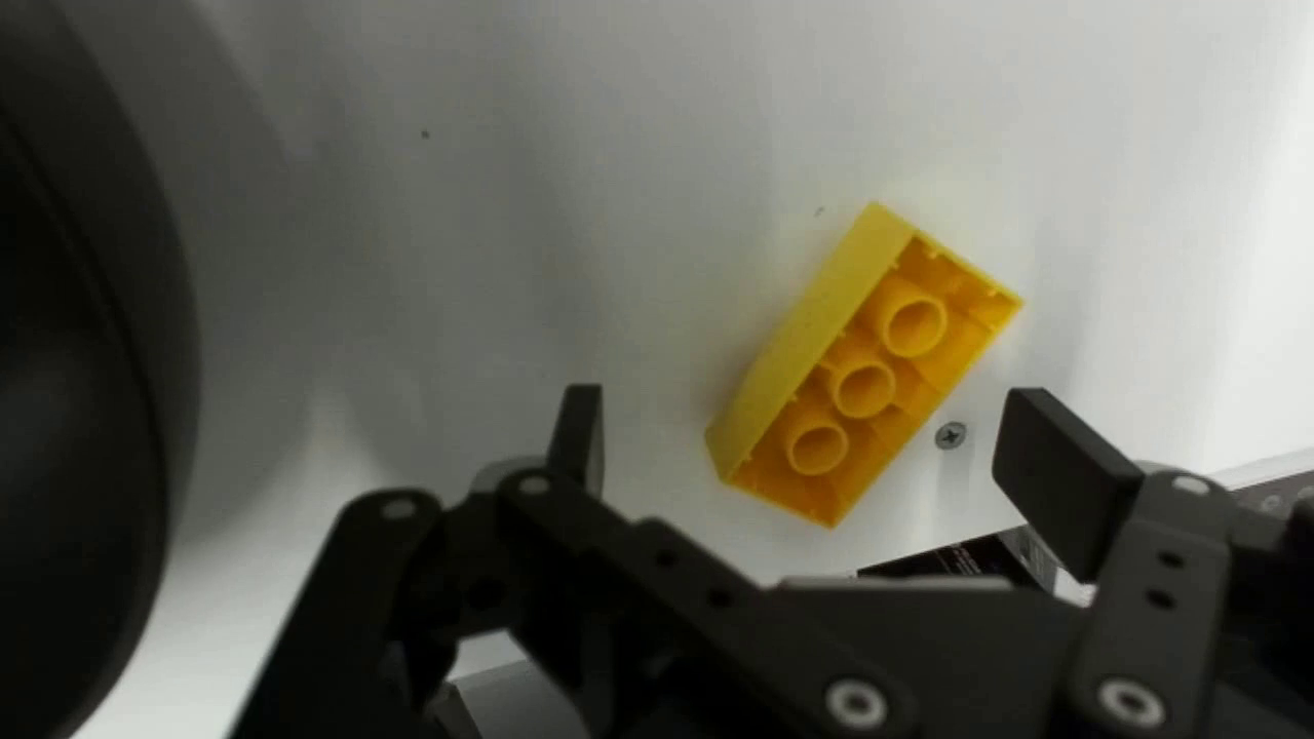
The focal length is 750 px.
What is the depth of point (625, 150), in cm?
15.2
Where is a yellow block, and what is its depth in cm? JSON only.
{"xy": [900, 314], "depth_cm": 16.6}
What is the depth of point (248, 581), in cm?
18.4
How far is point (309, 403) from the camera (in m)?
0.166
